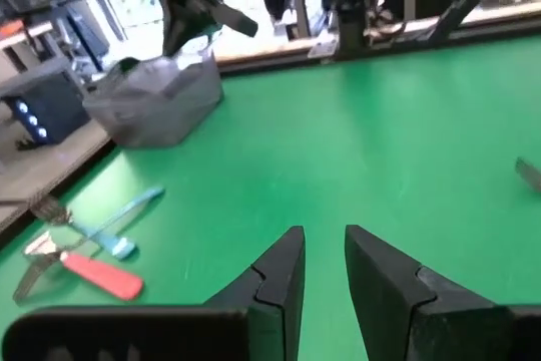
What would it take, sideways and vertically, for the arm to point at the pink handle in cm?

left: 16.1, down: 12.0

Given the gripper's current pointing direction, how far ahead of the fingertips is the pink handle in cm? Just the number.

13.7

